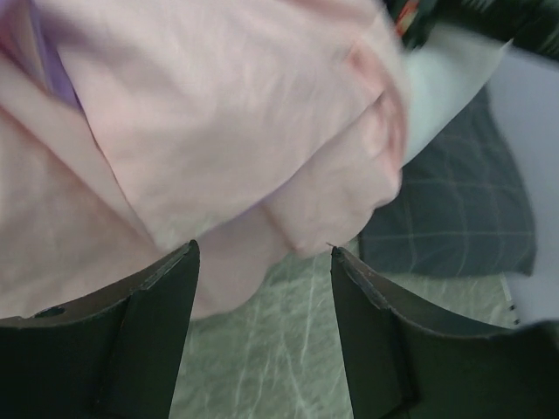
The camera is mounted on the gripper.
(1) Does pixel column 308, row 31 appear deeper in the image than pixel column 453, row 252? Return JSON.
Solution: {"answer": false}
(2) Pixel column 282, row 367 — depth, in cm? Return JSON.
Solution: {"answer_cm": 43.5}
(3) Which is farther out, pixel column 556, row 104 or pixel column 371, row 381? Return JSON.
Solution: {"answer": "pixel column 556, row 104"}
